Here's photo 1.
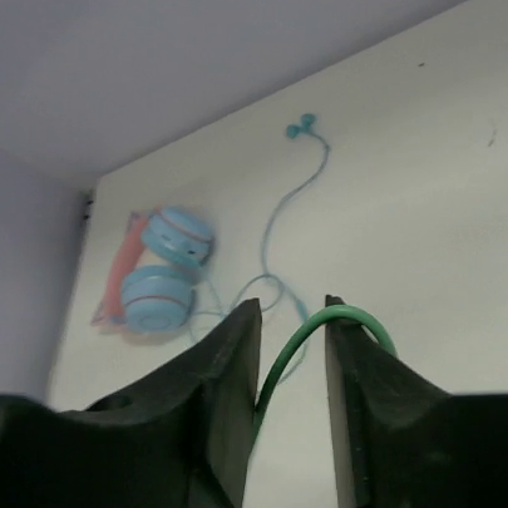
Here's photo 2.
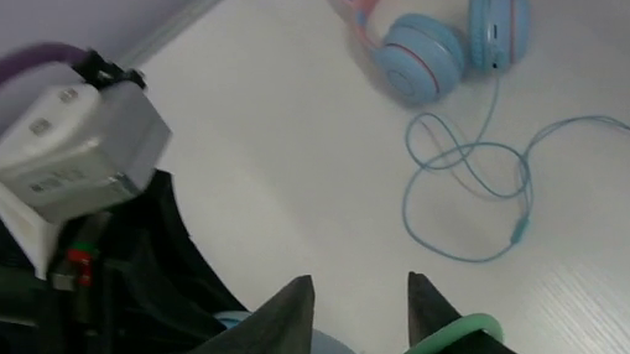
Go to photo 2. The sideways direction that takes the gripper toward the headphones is right.
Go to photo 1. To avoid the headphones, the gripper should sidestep right.
